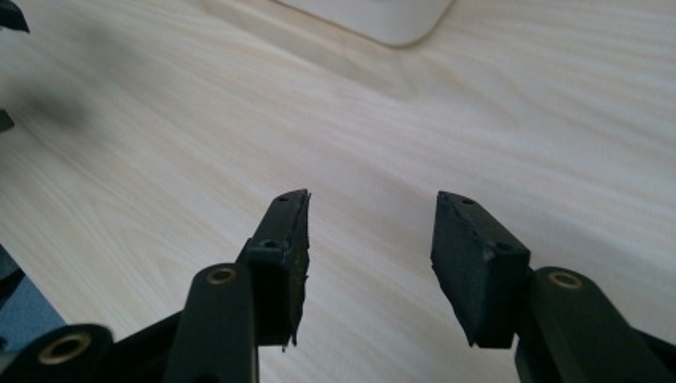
Is it the case that the point at <603, 153> is closer to the camera than the point at <507, 248>?
no
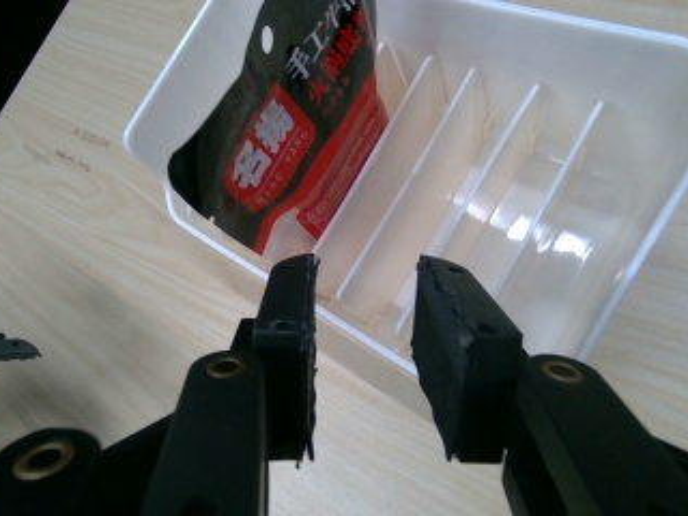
Is it the case that the point at <95, 304> is closer to the camera than the point at <381, 314>?
no
